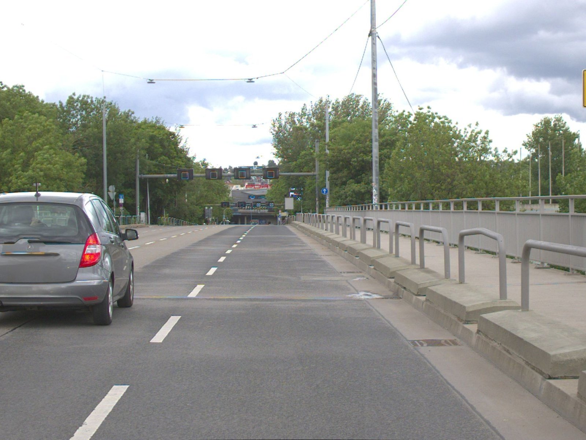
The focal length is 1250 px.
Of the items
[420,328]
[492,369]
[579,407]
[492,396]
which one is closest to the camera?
[579,407]

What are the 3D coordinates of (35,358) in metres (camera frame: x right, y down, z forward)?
(-2.37, 1.26, 11.55)

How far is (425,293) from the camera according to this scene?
58.3ft

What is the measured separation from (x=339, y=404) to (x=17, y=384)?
267 cm

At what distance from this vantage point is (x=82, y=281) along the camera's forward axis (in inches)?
531

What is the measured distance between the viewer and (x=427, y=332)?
556 inches

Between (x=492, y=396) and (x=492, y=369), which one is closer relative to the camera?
(x=492, y=396)

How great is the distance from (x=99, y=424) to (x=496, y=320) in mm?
5077

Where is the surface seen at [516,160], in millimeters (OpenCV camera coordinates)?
(11413, -2985, 63950)

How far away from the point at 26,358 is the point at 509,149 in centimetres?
5558

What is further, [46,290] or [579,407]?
[46,290]

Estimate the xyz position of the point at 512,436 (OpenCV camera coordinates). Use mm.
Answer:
(1400, 1366, 8002)

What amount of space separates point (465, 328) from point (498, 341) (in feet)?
6.08

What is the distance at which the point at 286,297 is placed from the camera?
18746mm

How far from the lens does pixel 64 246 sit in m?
13.6

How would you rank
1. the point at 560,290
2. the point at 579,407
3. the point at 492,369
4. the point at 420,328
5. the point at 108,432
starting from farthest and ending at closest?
1. the point at 560,290
2. the point at 420,328
3. the point at 492,369
4. the point at 579,407
5. the point at 108,432

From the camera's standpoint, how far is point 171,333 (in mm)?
13727

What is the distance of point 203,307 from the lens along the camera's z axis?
1708 centimetres

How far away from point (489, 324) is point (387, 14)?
52.2 meters

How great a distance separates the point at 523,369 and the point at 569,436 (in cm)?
237

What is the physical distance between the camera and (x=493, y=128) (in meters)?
65.3

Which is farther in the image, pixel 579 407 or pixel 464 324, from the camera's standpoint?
pixel 464 324

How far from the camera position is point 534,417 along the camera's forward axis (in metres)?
8.71
